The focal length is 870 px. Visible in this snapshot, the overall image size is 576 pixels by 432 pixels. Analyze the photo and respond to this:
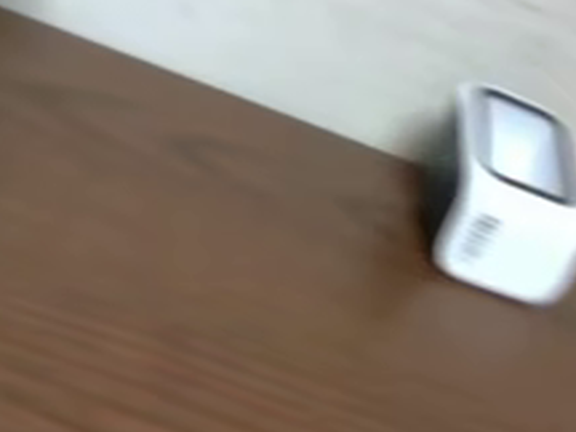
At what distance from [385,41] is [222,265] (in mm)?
244

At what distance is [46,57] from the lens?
1.786 ft

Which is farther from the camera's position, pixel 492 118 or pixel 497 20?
pixel 497 20

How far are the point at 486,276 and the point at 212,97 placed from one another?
220mm

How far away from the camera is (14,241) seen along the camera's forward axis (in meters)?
0.389

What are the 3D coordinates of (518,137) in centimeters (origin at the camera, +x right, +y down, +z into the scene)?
(14.8, -5.0, 54.9)

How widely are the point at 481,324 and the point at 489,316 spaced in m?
0.016

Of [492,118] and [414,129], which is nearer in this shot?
[492,118]

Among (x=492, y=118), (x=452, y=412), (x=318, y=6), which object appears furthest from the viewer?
(x=318, y=6)

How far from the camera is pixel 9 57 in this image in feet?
1.716

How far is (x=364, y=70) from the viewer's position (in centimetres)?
61.7

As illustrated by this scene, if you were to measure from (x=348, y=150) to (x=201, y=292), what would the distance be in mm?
238

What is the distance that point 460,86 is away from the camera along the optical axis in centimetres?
62.6

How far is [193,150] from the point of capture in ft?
1.721

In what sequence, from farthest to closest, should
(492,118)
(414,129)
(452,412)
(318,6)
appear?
1. (414,129)
2. (318,6)
3. (492,118)
4. (452,412)

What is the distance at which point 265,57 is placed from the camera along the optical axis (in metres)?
0.610

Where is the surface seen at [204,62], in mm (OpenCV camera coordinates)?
(-57, -106, 609)

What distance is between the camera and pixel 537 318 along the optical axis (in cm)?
53.3

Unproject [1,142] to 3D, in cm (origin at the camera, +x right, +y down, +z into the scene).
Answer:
(-14.4, -3.7, 44.8)

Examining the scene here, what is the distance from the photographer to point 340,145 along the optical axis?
62.5cm

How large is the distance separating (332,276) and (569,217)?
0.157 metres

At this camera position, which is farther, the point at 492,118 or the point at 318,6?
the point at 318,6

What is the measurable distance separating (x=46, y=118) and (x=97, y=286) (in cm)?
14.0
